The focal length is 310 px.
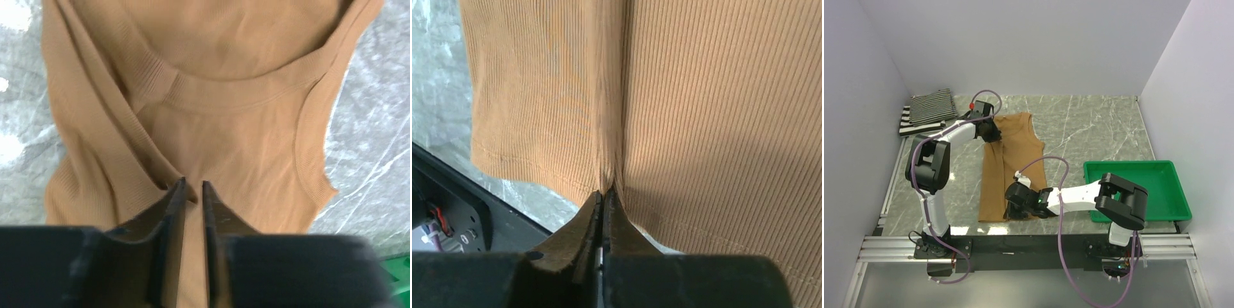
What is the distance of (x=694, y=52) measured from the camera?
0.344 feet

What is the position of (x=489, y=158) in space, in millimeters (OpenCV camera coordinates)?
(-83, 3, 197)

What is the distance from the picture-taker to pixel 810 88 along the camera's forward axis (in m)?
0.091

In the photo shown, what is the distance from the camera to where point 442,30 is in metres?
0.183

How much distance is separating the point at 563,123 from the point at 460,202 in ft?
0.496

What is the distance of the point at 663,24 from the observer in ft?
0.352

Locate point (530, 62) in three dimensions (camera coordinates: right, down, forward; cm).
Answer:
(-4.3, -4.5, 15.2)

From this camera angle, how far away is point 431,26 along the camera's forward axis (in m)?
0.187

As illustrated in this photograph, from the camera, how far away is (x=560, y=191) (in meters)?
0.175

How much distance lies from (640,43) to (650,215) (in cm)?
7.4

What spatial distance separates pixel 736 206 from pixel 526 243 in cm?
17.2

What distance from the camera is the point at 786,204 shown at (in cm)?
10.6

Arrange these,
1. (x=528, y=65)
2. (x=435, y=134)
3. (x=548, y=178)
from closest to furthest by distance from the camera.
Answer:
(x=528, y=65) < (x=548, y=178) < (x=435, y=134)

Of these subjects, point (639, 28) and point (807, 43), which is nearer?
point (807, 43)

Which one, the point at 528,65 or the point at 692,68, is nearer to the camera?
the point at 692,68

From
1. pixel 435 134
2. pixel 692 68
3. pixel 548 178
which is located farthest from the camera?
pixel 435 134

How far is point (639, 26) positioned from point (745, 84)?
43 mm

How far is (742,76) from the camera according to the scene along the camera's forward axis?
0.326 ft

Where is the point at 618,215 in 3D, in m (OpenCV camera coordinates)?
(0.000, 0.022, 0.112)

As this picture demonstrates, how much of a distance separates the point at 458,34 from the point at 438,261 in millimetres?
179

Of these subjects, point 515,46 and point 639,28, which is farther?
point 515,46

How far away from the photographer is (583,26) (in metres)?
0.126
